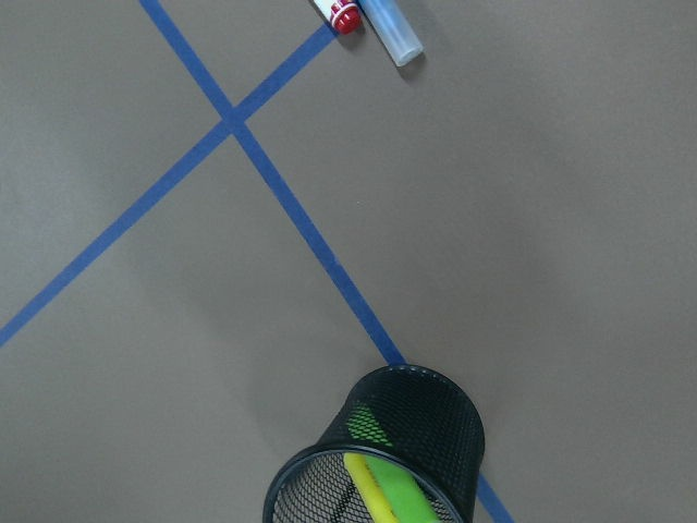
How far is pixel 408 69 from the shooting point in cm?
25.8

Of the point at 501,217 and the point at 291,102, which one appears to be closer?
the point at 501,217

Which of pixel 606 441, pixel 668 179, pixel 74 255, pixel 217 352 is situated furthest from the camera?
pixel 74 255

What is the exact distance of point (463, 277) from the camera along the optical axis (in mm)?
265

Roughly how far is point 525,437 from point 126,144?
0.29m

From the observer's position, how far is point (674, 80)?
0.22 meters

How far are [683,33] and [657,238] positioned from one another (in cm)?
9.1

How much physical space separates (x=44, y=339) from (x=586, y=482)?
0.37 meters

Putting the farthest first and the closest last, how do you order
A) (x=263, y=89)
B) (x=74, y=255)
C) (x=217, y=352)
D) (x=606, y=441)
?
(x=74, y=255) > (x=217, y=352) > (x=263, y=89) > (x=606, y=441)

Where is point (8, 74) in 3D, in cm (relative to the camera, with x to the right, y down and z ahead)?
(-23.2, -12.6, 34.1)

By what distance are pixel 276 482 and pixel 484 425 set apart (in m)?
0.12

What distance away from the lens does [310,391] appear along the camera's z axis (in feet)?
1.00

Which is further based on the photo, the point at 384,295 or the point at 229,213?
the point at 229,213

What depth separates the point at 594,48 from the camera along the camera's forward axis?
0.23 metres

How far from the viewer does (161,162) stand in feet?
1.02

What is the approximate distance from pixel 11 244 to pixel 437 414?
32.4 cm

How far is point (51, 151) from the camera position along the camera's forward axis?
339 mm

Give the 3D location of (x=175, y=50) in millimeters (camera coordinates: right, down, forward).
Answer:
(-103, -124, 298)

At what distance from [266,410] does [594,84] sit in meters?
0.26

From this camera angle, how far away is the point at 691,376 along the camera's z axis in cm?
23.8

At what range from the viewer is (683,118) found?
22.4cm

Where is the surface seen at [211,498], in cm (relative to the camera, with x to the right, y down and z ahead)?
(-9.3, 16.2, 34.0)

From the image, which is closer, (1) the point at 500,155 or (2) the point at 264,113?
(1) the point at 500,155
